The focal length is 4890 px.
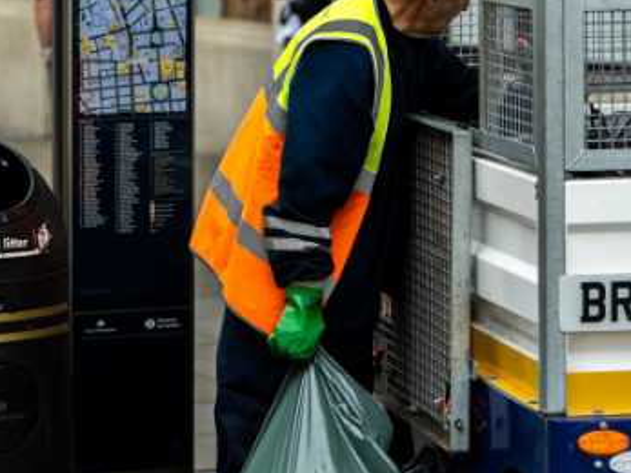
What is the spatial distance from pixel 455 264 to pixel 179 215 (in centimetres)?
194

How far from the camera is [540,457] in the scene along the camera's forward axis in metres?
10.2

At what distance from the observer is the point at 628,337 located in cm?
1017

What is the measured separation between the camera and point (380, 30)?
11023 mm

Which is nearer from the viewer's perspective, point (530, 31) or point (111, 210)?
point (530, 31)

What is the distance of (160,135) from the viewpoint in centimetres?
1257

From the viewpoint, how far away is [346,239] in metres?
11.1

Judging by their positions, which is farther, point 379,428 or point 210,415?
point 210,415

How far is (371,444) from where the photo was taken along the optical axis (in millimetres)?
10956

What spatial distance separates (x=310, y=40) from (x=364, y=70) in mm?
180

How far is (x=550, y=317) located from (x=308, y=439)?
103 centimetres

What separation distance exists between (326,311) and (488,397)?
556 millimetres

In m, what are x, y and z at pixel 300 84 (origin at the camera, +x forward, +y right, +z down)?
(10.94, -0.03, -0.34)

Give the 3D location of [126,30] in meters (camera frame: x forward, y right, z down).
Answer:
(12.42, -0.48, -0.52)

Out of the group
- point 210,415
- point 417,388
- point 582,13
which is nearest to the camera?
point 582,13

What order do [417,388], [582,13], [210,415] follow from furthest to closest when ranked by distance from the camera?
[210,415] > [417,388] > [582,13]

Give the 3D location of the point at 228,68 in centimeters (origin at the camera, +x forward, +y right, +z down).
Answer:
(2776, -50, -95)

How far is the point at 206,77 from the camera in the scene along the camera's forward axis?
92.2ft

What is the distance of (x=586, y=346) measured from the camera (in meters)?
10.1

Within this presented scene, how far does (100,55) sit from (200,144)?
15590 millimetres

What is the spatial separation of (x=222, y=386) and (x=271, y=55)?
50.6 feet

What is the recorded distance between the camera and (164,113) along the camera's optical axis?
1258 cm
